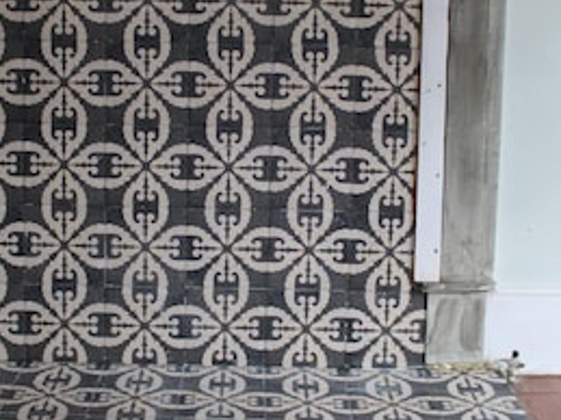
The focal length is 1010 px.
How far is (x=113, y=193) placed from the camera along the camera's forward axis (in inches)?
120

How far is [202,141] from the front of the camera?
9.97 ft

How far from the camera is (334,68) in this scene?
302 centimetres

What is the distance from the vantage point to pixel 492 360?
3.19 meters

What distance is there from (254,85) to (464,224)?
767 mm

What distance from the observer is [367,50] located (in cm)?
302

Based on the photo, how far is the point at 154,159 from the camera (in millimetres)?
3041

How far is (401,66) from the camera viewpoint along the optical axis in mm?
3033

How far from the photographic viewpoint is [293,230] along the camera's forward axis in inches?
122

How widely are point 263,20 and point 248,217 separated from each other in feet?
1.95

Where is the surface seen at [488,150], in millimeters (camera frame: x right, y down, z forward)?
(629, -182, 3092)

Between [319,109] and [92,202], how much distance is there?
745mm

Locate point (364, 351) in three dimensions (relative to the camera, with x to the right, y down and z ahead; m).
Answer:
(0.26, 0.44, 3.16)

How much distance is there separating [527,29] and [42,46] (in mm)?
1461

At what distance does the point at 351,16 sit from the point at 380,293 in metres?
0.85

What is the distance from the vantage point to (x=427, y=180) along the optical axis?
3085 mm

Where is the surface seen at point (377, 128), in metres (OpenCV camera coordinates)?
(0.29, -0.25, 3.06)

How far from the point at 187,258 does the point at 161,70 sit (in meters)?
0.58
